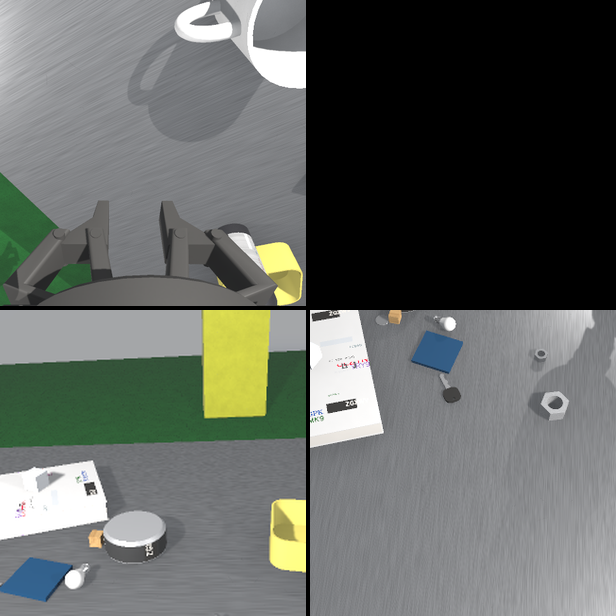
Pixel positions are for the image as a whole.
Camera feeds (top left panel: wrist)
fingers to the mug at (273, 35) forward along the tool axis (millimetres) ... 168
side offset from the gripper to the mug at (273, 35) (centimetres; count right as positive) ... 12.4
